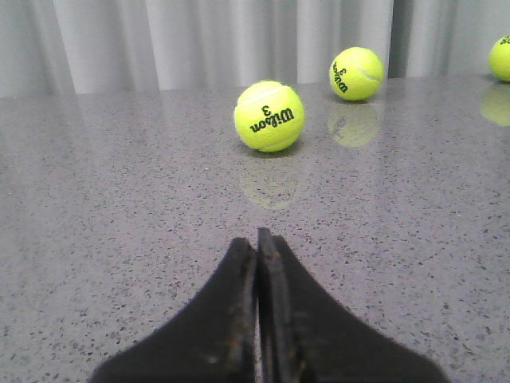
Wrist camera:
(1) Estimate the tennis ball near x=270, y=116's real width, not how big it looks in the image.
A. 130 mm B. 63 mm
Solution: B.
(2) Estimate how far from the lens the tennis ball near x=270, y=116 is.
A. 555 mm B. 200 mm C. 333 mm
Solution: C.
